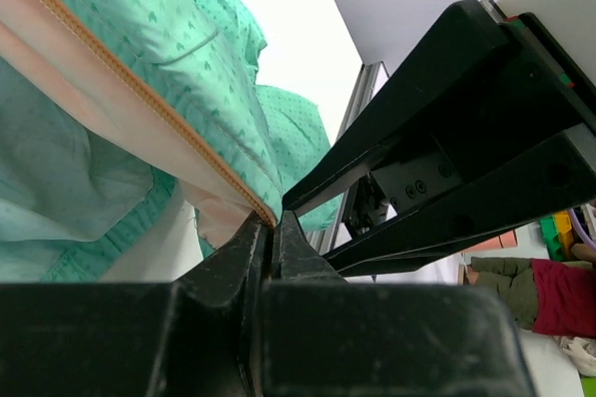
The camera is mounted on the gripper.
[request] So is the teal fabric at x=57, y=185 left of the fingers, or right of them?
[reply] left
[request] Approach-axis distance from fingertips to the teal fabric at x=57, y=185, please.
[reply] 2.2 cm
